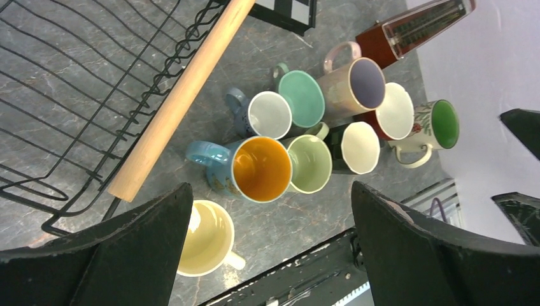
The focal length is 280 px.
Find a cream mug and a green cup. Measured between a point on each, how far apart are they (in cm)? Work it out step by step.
Cream mug: at (207, 253), depth ≈ 36.2 cm
Green cup: at (297, 86), depth ≈ 47.6 cm
Offset across the image ≈ 27.9 cm
Depth offset = 47.6 − 36.2 = 11.4 cm
Straight-line distance = √(offset across the image² + depth offset²) = √(27.9² + 11.4²) = 30.1 cm
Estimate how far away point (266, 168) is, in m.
0.40
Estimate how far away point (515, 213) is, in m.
0.17
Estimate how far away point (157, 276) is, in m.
0.10
